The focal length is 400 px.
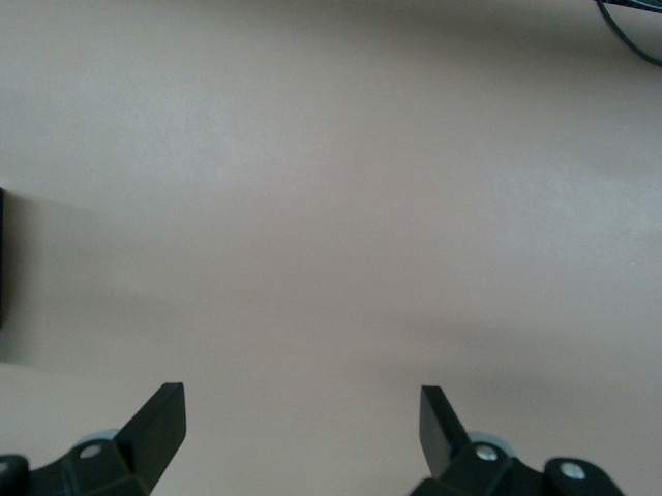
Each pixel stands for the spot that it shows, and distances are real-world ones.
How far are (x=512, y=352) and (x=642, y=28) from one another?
47.5 cm

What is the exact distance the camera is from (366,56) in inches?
21.59

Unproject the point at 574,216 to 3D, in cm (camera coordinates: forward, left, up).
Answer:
(55.9, -33.9, 4.7)

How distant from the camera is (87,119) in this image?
0.567m

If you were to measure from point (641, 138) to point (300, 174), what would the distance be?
0.474m

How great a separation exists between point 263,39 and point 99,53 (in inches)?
9.16

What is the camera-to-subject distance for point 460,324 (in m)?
0.577

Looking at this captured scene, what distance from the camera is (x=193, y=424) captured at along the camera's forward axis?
1.973 feet

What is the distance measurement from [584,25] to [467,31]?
15.8cm

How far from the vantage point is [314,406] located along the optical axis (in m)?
0.594

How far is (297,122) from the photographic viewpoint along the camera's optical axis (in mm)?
559

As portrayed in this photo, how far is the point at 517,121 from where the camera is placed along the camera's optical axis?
1.804 ft

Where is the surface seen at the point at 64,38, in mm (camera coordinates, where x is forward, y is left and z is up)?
(558, 379, 297)

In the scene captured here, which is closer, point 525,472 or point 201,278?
point 525,472

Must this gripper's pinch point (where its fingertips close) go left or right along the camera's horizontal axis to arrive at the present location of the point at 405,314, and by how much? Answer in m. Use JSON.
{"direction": "right", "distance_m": 0.115}

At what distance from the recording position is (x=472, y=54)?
544mm

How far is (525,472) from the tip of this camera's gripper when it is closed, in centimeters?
8.6

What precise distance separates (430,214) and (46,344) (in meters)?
0.603

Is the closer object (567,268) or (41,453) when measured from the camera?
(567,268)

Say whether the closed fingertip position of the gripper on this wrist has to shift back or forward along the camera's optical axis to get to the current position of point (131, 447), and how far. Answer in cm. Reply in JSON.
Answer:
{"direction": "back", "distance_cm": 5.1}

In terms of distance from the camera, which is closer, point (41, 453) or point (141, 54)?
point (141, 54)

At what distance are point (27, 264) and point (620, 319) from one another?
87.0 centimetres

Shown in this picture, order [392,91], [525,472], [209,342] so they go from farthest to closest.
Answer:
[209,342], [392,91], [525,472]

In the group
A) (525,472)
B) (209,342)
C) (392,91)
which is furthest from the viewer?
(209,342)

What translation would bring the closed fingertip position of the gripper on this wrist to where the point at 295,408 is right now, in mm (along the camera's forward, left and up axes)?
(431, 46, -178)

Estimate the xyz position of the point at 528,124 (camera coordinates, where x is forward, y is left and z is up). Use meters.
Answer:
(0.550, -0.269, 0.173)

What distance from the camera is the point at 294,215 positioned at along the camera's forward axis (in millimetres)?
570
